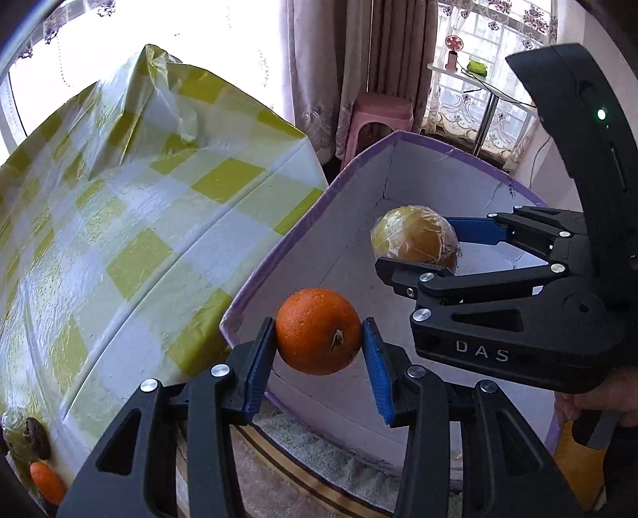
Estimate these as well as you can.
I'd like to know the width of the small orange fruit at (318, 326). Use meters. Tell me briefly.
In reality, the small orange fruit at (318, 326) is 0.039 m wide.
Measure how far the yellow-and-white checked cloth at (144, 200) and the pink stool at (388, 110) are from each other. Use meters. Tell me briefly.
Straight-line distance, the yellow-and-white checked cloth at (144, 200) to the pink stool at (388, 110): 1.046 m.
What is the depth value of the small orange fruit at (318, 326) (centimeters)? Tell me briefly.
The small orange fruit at (318, 326) has a depth from the camera of 10.2 cm.
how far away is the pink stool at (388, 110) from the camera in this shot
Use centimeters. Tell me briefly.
The camera is separated from the pink stool at (388, 110) by 89.8 cm.
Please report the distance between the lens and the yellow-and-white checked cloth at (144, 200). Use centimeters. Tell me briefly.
The yellow-and-white checked cloth at (144, 200) appears at a camera distance of 20.1 cm.
